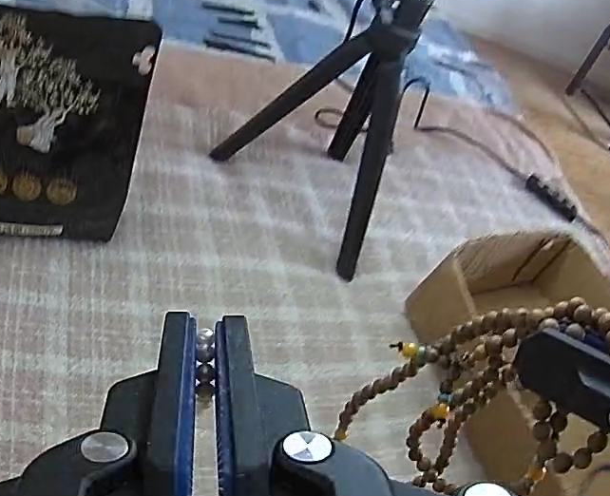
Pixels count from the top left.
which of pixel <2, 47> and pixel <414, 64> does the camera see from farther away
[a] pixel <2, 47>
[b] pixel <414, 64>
b
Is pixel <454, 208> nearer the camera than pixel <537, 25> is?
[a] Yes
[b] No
a
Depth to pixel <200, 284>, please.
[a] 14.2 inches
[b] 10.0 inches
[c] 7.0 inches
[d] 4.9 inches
a
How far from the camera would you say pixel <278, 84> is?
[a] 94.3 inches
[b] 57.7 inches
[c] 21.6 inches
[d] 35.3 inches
c
